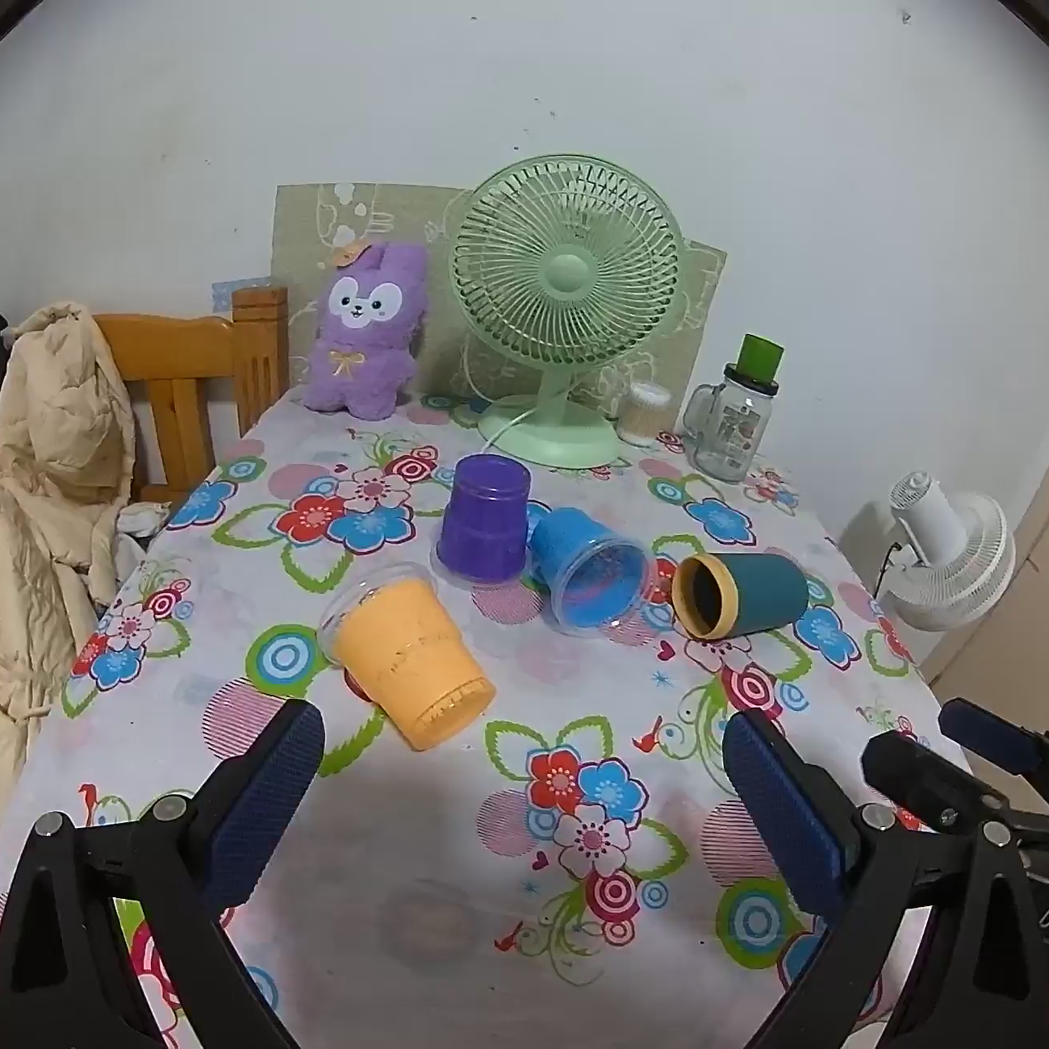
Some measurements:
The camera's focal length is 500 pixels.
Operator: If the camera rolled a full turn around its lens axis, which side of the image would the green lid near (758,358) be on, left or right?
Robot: right
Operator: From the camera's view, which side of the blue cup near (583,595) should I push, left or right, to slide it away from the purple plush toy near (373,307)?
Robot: left
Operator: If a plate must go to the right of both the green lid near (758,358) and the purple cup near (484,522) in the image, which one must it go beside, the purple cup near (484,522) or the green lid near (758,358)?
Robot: the green lid
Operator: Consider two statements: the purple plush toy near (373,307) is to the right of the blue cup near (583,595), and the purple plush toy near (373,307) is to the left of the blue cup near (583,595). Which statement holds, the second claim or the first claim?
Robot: the second claim
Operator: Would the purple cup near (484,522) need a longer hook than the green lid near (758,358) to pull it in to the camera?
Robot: no
